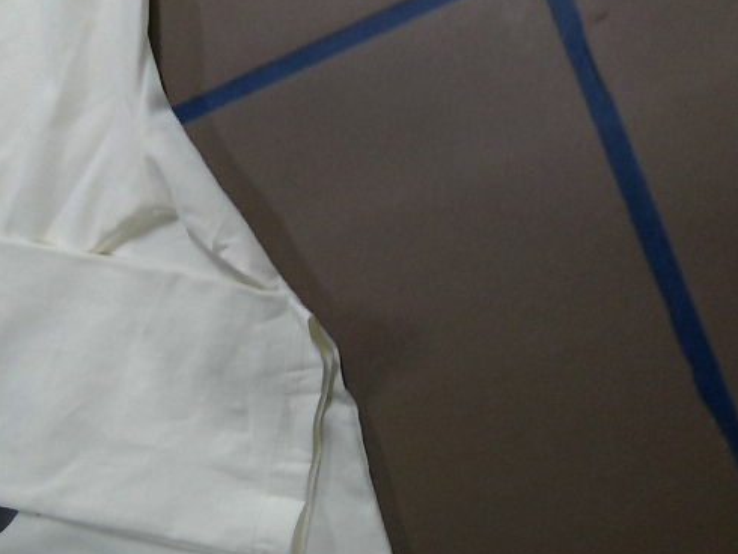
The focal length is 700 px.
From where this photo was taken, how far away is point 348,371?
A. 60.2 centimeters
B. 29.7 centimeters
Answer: B
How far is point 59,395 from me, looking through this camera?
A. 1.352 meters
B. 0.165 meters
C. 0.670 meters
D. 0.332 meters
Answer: D
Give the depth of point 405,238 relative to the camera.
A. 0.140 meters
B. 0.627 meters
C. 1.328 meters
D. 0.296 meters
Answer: D
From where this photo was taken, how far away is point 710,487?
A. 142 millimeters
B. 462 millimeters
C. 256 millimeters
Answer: C
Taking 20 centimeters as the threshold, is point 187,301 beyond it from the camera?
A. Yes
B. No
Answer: A
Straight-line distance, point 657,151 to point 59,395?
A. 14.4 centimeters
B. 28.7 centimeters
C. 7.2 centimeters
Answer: B
